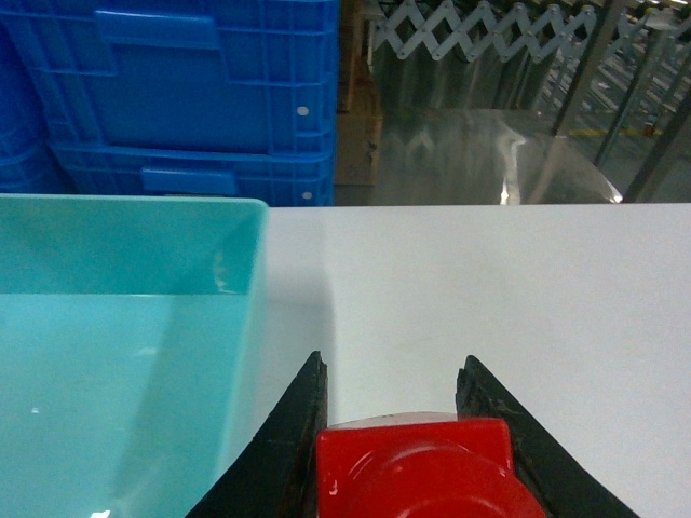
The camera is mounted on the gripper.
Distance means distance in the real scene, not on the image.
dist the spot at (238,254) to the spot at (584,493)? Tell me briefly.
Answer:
Looks like 32.1 centimeters.
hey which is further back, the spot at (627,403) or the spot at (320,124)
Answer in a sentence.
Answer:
It's the spot at (320,124).
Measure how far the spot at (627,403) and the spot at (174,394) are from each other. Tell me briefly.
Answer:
About 34.5 centimeters apart.
